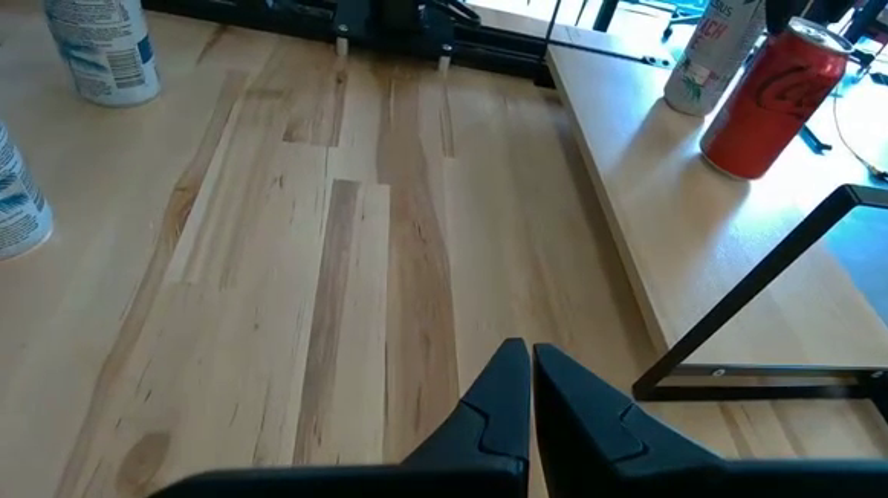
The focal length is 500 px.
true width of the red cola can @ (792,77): 63 millimetres.
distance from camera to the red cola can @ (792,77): 389 millimetres.
